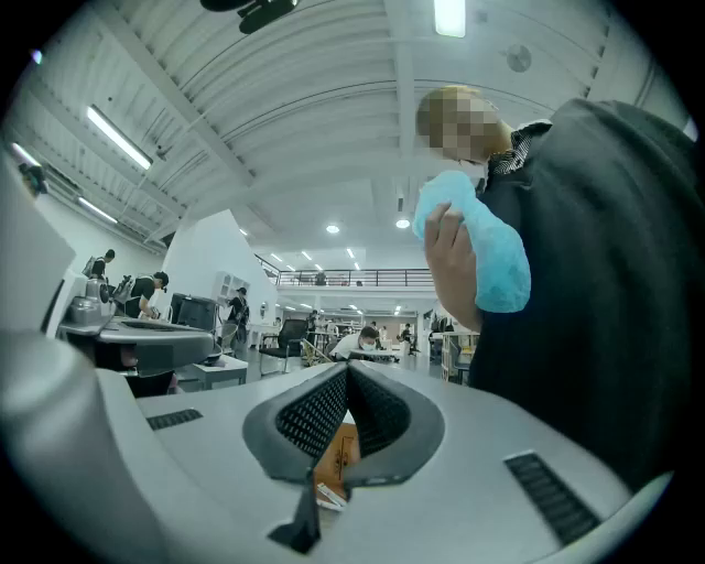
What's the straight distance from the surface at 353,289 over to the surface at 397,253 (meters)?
2.40
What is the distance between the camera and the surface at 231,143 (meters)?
1.26
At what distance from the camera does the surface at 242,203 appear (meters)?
1.85
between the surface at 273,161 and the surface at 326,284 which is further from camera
surface at 326,284
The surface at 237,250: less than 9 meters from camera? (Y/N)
Y
